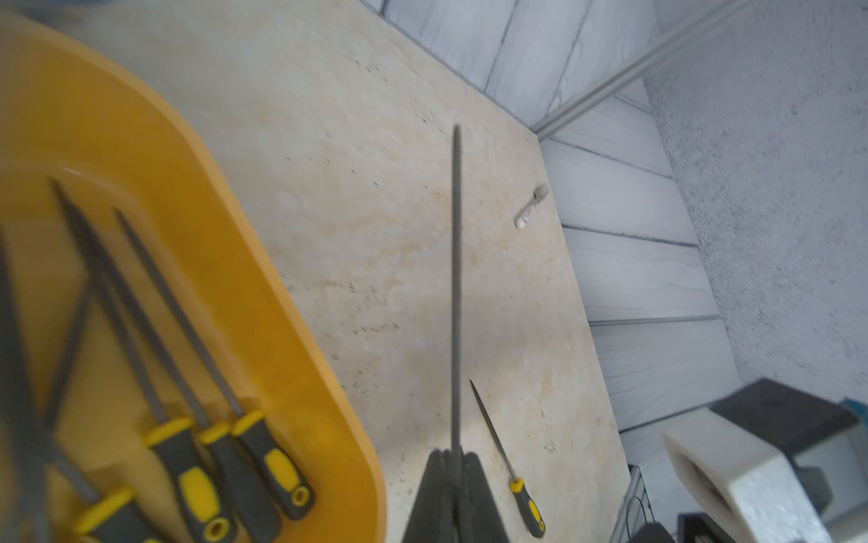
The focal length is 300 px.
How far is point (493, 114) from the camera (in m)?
0.551
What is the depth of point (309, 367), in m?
0.141
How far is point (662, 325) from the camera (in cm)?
62.7
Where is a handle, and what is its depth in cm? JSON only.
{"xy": [287, 485], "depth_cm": 16.0}
